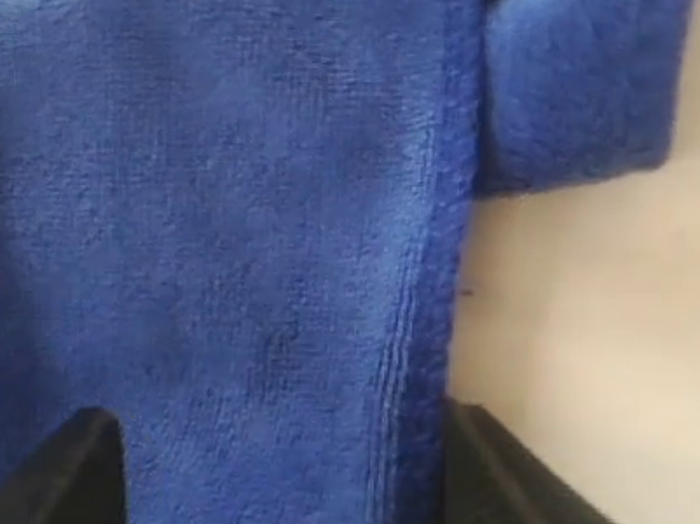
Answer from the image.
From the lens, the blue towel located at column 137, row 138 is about 13.0 cm away.
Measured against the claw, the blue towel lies left.
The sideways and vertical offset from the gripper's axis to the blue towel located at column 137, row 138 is 2.2 cm left and 4.1 cm up.
